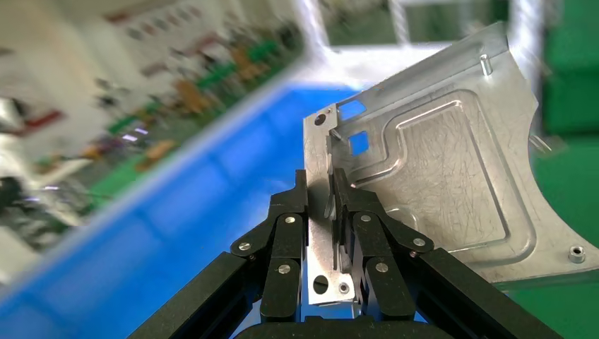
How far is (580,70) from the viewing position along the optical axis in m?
1.042

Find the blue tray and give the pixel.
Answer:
(176,212)

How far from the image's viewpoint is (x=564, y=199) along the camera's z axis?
591 mm

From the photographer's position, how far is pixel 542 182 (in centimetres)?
64.5

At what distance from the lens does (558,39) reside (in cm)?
114.4
